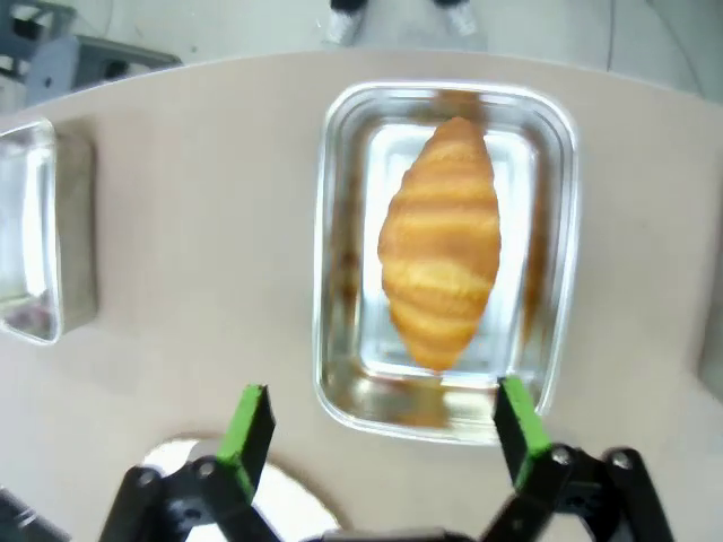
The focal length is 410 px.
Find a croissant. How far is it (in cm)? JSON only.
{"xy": [441, 242], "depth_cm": 20.1}
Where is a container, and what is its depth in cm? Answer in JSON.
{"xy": [373, 388], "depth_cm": 25.0}
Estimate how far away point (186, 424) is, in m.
0.313
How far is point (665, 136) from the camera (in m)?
0.204
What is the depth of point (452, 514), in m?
0.281
